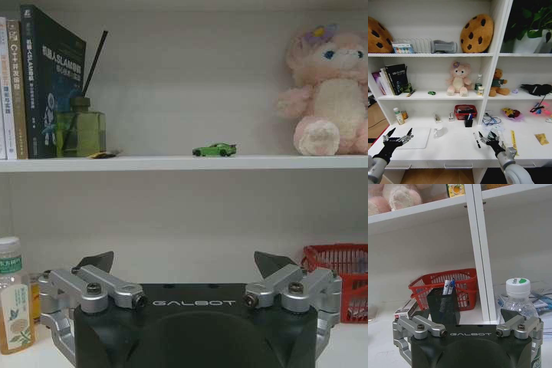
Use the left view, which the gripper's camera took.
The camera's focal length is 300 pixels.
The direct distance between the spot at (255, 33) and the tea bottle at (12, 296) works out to 74 centimetres.
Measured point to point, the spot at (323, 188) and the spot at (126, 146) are 49 centimetres apart.
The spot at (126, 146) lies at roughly 71 centimetres from the camera.
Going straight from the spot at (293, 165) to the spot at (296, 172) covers 26 centimetres.
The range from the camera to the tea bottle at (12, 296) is 51 centimetres.
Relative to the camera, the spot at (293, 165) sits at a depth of 50 centimetres.
